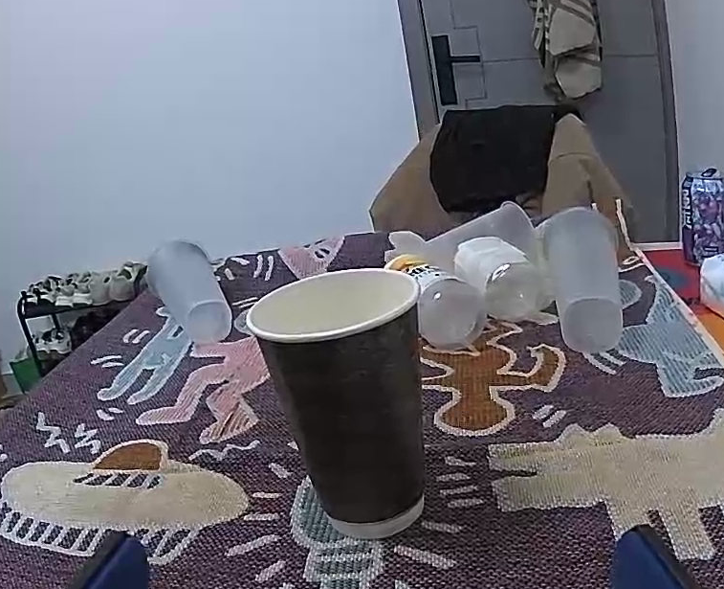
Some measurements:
Answer this for the image: point column 664, row 134 closer to the camera than point column 319, row 409?
No.
Answer this for the image: point column 310, row 221 closer to the camera than point column 606, row 569?
No.
Answer this for the image: point column 280, row 54 closer to the camera than point column 34, row 270?
Yes.
